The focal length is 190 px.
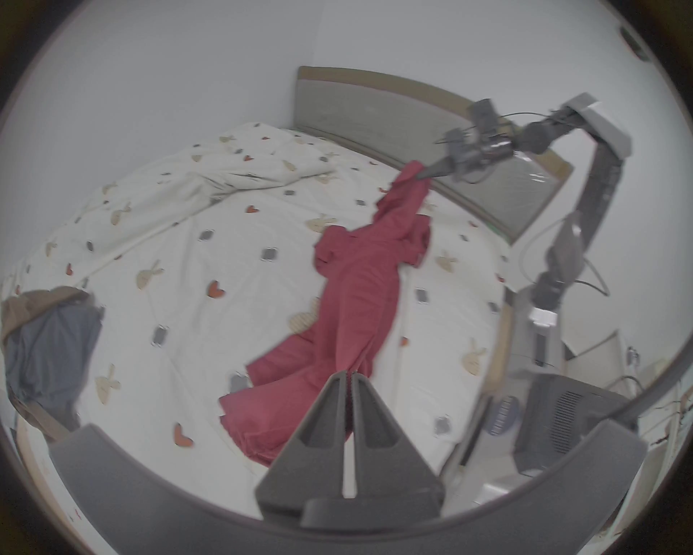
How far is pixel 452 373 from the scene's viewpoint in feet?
1.037

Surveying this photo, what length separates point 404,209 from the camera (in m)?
0.365

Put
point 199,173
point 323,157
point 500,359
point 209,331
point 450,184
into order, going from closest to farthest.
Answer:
1. point 209,331
2. point 500,359
3. point 199,173
4. point 323,157
5. point 450,184

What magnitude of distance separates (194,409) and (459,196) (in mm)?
1090

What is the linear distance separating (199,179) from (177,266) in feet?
0.910

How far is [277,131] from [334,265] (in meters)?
0.810

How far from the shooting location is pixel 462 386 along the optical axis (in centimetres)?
30.2

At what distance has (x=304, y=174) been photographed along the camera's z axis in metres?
0.600

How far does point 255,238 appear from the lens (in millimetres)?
426

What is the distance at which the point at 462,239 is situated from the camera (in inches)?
22.80

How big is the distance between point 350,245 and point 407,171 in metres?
0.202

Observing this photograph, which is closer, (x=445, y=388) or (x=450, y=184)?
(x=445, y=388)

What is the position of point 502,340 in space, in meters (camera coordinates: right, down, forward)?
(0.384, 0.153, 0.364)

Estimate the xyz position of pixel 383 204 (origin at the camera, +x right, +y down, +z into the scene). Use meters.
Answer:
(0.084, -0.167, 0.403)

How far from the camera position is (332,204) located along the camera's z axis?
21.79 inches

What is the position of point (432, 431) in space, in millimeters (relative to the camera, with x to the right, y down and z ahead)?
(150, 265, 249)

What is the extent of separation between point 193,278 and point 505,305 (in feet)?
2.631

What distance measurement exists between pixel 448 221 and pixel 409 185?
36.5cm

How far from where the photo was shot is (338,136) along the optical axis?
0.925 meters

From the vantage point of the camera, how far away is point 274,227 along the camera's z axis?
1.497ft

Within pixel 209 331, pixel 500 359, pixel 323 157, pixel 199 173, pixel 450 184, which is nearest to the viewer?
pixel 209 331

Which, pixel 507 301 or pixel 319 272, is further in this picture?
pixel 507 301

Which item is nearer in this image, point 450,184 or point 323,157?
point 323,157
